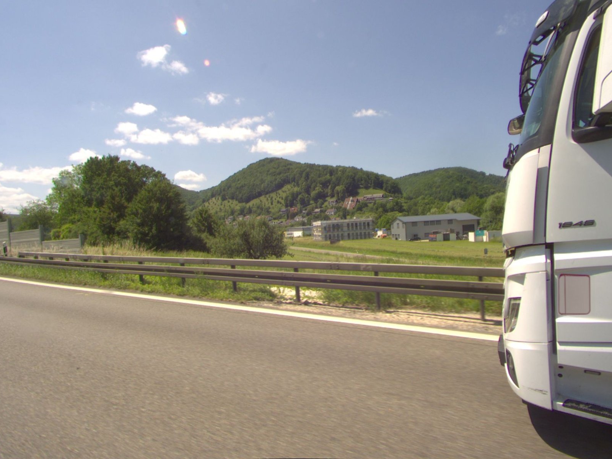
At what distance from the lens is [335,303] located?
886 centimetres

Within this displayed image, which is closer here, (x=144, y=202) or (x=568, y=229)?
(x=568, y=229)

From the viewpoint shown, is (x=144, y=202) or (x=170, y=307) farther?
(x=144, y=202)

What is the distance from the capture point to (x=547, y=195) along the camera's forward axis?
2.79m

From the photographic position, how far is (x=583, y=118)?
2639mm

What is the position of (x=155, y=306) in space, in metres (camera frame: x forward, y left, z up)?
(8.27, 3.37, -1.67)

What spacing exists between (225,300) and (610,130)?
7966 mm

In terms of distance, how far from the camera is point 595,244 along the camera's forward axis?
8.59ft

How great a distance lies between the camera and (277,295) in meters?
9.61

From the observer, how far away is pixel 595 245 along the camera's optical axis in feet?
8.61

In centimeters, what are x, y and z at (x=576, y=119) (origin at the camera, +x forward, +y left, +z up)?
(268, -188, 73)

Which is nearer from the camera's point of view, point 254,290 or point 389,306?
point 389,306

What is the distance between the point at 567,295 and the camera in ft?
8.65

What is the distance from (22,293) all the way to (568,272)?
1234 cm

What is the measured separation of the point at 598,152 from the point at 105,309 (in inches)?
335

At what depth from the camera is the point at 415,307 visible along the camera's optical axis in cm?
830

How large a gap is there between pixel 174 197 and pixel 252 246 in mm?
13507

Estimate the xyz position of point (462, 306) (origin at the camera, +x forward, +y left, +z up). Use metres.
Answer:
(8.02, -3.31, -1.57)

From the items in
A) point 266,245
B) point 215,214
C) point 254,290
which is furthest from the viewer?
point 215,214

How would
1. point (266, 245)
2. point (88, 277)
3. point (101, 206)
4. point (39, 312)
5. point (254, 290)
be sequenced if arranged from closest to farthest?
point (39, 312)
point (254, 290)
point (88, 277)
point (266, 245)
point (101, 206)

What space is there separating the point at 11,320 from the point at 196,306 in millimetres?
3403

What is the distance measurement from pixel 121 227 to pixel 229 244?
18.6 metres

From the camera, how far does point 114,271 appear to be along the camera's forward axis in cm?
1220
